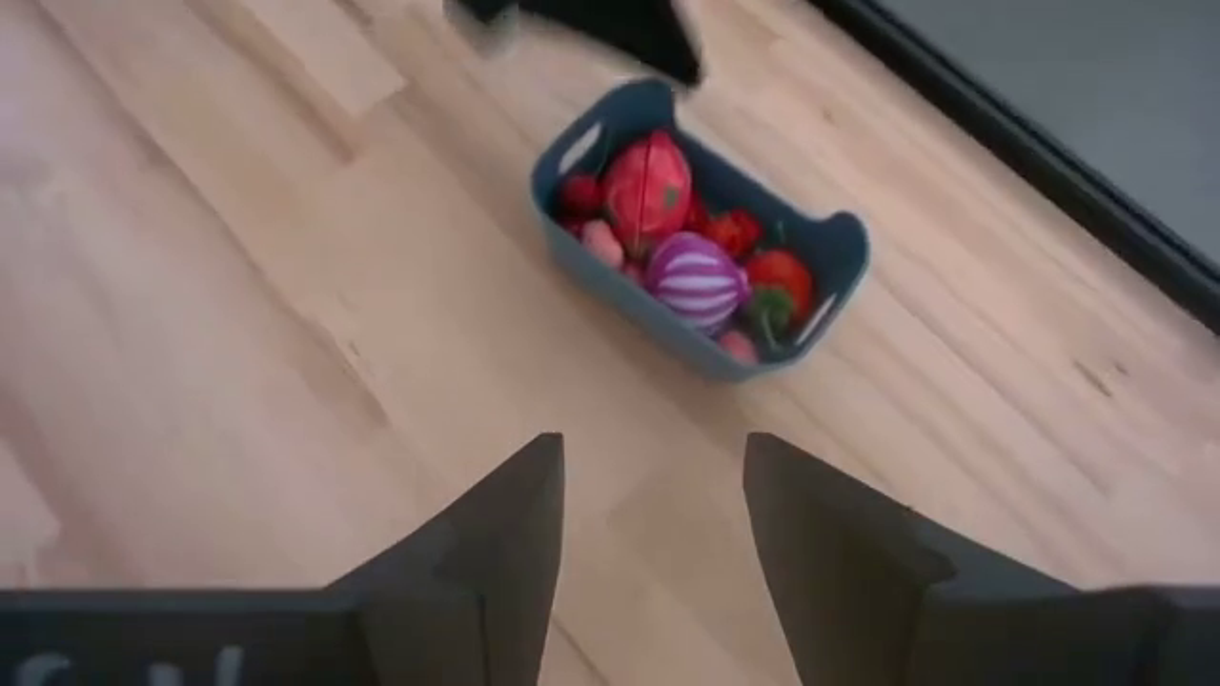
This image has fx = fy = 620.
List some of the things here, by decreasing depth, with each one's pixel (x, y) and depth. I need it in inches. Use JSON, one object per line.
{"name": "red toy tomato", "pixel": [734, 231], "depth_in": 12.9}
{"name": "red toy strawberry", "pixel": [580, 197], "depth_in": 12.7}
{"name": "blue plastic basket", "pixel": [835, 248], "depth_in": 12.4}
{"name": "red toy dragon fruit", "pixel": [647, 191], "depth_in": 12.3}
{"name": "red toy tomato", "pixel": [782, 296], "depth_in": 12.3}
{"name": "pink toy fruit", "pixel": [734, 342], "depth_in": 12.3}
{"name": "pink toy fruit", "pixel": [597, 235], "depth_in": 12.2}
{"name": "purple striped toy onion", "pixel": [689, 273], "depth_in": 11.4}

